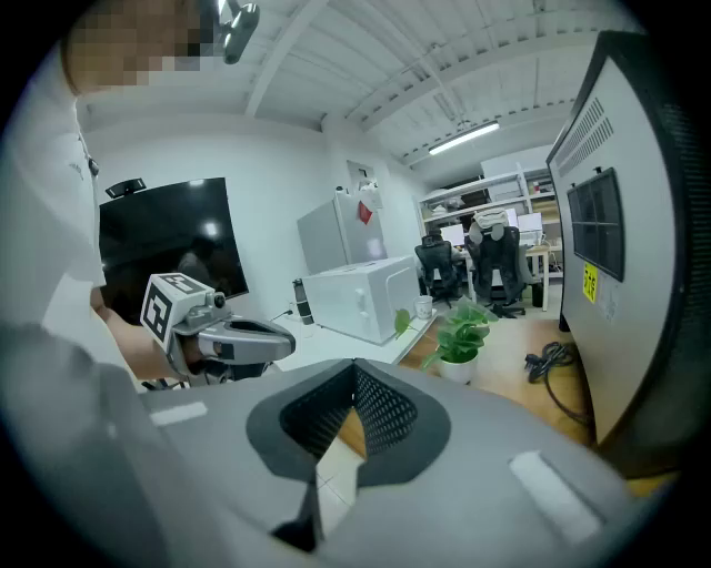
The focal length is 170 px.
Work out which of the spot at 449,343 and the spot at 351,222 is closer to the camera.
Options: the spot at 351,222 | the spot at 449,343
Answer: the spot at 449,343
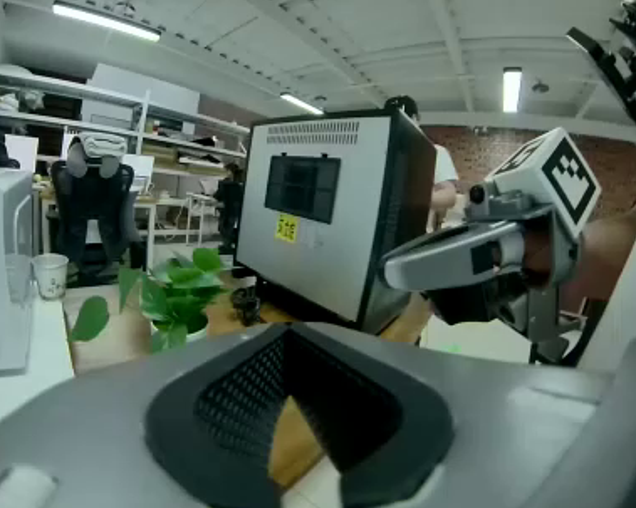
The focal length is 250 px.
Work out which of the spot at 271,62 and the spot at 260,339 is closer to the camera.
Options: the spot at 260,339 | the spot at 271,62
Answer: the spot at 260,339
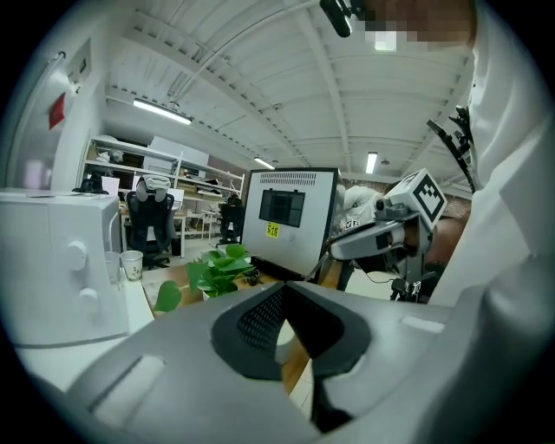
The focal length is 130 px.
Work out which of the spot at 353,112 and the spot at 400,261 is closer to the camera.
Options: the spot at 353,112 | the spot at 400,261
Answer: the spot at 400,261
